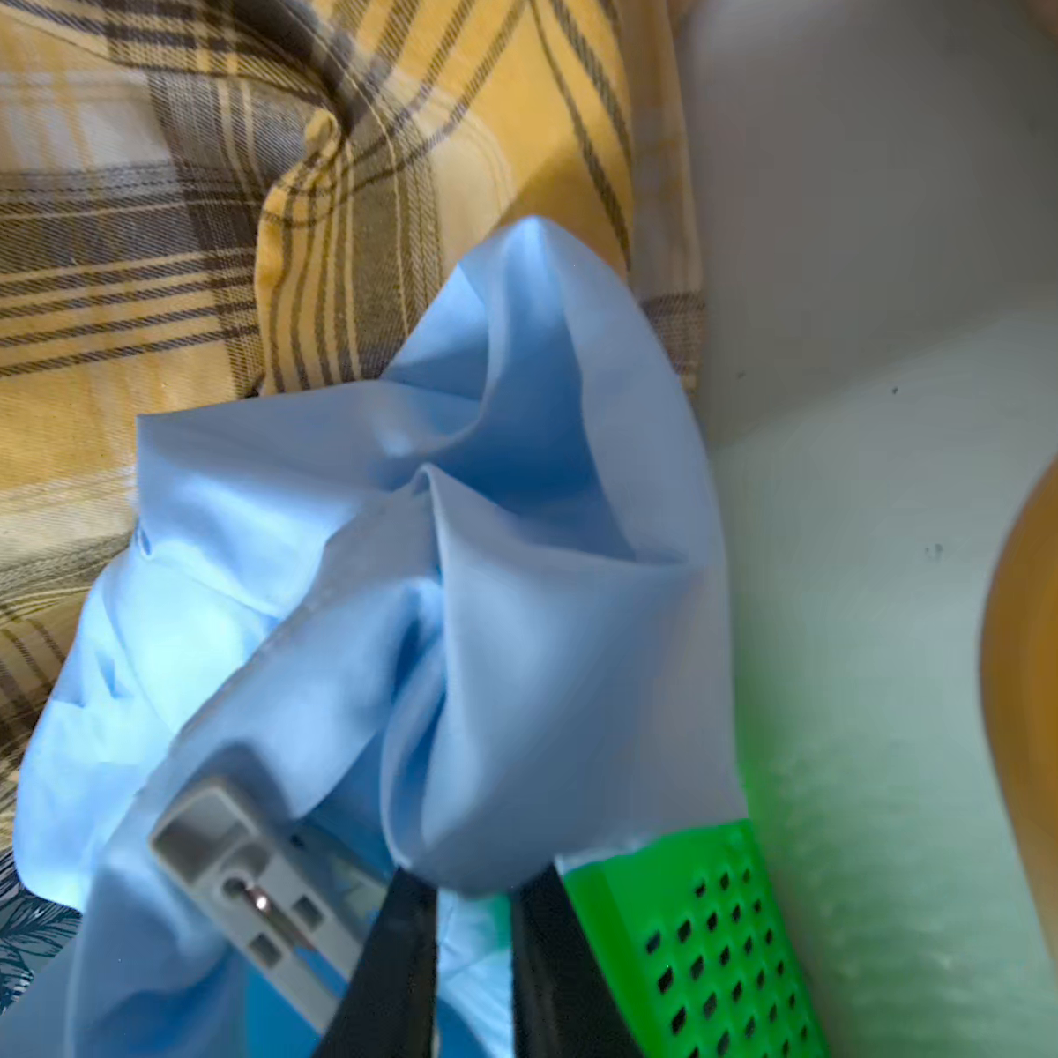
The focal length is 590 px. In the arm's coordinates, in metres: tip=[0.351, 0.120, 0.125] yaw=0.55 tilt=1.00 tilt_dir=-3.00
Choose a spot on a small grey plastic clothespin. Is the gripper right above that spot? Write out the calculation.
Small grey plastic clothespin: pixel (249, 879)
Where the gripper would land: (819, 695)
Gap right in the picture ≈ -0.009 m
Gap up in the picture ≈ 0.004 m
Picture right, in the arm's axes = (cos(yaw), sin(yaw)) = (cos(0.55), sin(0.55)) = (0.853, 0.523)
Picture up, in the arm's axes = (-sin(yaw), cos(yaw)) = (-0.523, 0.853)
Move = gap right * picture right + gap up * picture up = -0.009 * (0.853, 0.523) + 0.004 * (-0.523, 0.853) = (-0.010, -0.001) m
Goal = tip + move = (0.351, 0.120) + (-0.010, -0.001) = (0.341, 0.119) m
Distance to move = sqrt((-0.010)^2 + (-0.001)^2) = 0.010 m
Lined up (within 0.02 m)? 0.010 < 0.02, so yes
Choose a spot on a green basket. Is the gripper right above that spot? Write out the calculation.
Green basket: pixel (678, 912)
Where the gripper would land: (819, 695)
Gap right in the picture ≈ -0.001 m
Gap up in the picture ≈ -0.037 m
Picture right, in the arm's axes = (cos(yaw), sin(yaw)) = (cos(0.55), sin(0.55)) = (0.853, 0.523)
Picture up, in the arm's axes = (-sin(yaw), cos(yaw)) = (-0.523, 0.853)
Move = gap right * picture right + gap up * picture up = -0.001 * (0.853, 0.523) + (-0.037) * (-0.523, 0.853) = (0.018, -0.032) m
Goal = tip + move = (0.351, 0.120) + (0.018, -0.032) = (0.369, 0.088) m
Distance to move = sqrt(0.018^2 + (-0.032)^2) = 0.037 m
Lined up (within 0.02 m)? 0.037 >= 0.02, so no
